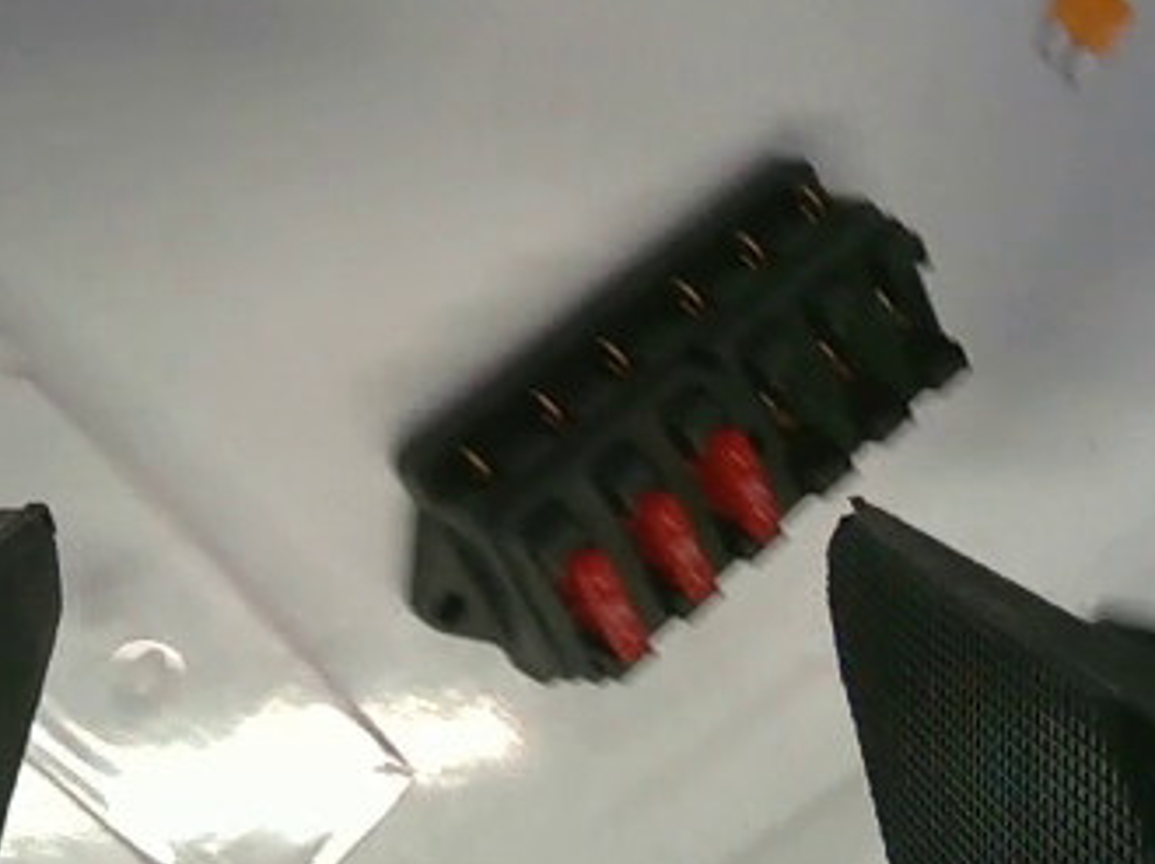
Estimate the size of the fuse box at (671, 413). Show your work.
True size ≈ 10.5 cm
Edge pixels: (433, 629), (890, 216)
Size in pixels = √((890 − 433)² + (629 − 216)²) = 616 px
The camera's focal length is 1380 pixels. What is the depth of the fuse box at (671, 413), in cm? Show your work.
Depth = focal length × true size / size in pixels = 1380 × 10.5 / 616 = 23.5 cm
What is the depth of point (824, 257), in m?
0.232
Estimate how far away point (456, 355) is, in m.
0.231
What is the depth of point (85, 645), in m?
0.209
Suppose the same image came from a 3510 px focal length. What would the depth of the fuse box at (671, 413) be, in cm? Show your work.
Depth = focal length × true size / size in pixels = 3510 × 10.5 / 616 = 59.8 cm
